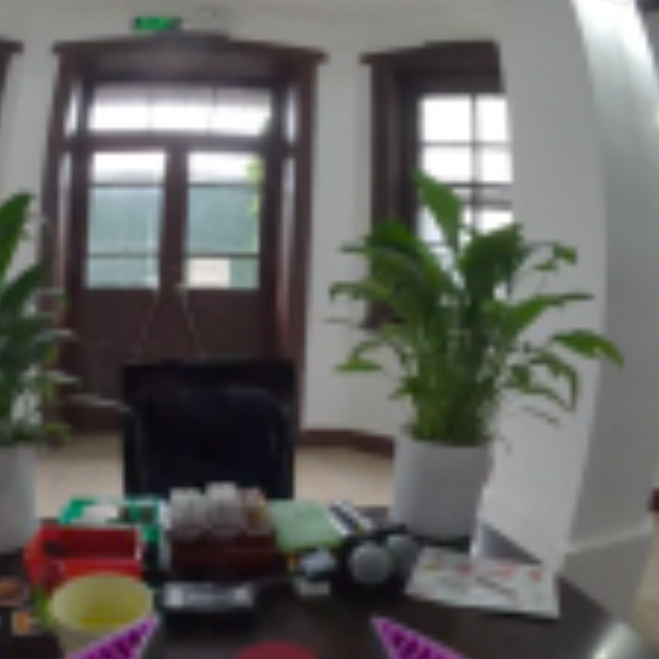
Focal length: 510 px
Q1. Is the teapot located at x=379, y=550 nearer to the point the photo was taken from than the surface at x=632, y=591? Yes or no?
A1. Yes.

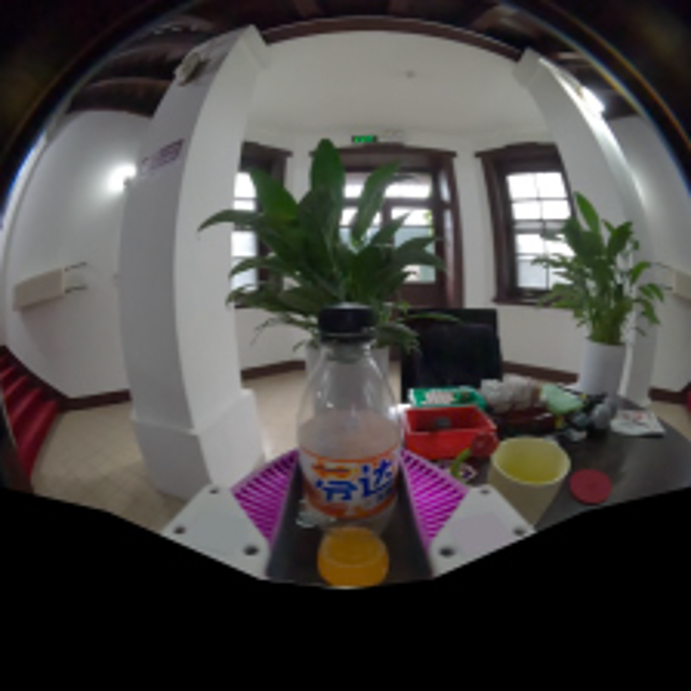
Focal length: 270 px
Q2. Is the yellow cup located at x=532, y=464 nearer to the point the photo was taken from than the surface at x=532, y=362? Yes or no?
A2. Yes.

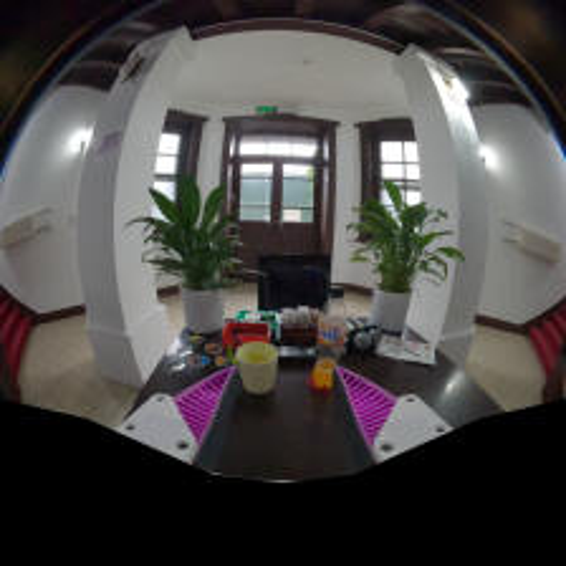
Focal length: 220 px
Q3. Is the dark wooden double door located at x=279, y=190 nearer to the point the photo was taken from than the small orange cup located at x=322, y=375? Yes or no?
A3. No.

